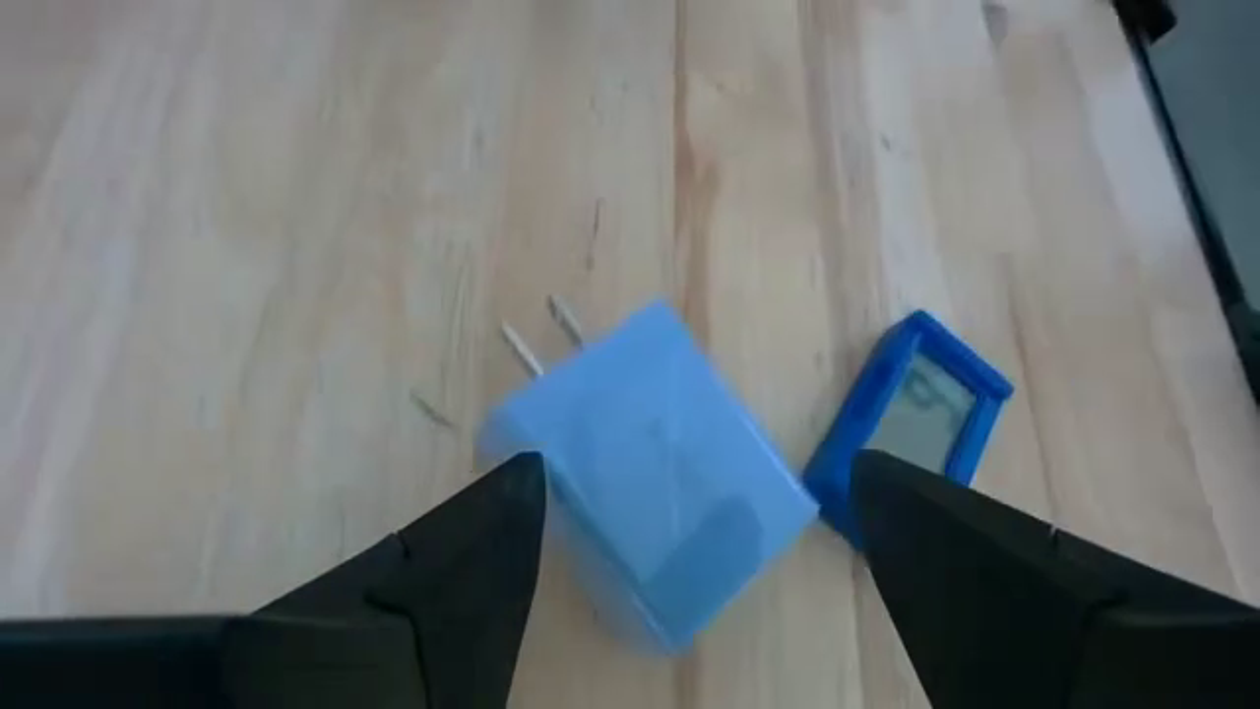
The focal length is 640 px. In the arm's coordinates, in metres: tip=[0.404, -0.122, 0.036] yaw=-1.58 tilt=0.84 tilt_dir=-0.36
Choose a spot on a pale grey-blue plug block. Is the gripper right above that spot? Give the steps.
Pale grey-blue plug block: at (660, 469)
Going straight down, the gripper lands at: (665, 488)
Offset right in the image ≈ -0.001 m
Offset up in the image ≈ 0.003 m
Image right, in the arm's axes = (cos(yaw), sin(yaw)) = (cos(-1.58), sin(-1.58)) = (-0.009, -1.000)
Image up, in the arm's axes = (-sin(yaw), cos(yaw)) = (1.000, -0.009)
Move = offset right * image right + offset up * image up = -0.001 * (-0.009, -1.000) + 0.003 * (1.000, -0.009) = (0.003, 0.001) m
New position = tip + move = (0.404, -0.122) + (0.003, 0.001) = (0.407, -0.121) m
Distance to move = sqrt(0.003^2 + 0.001^2) = 0.003 m
Lined up (within 0.02 m)? 0.003 < 0.02, so yes
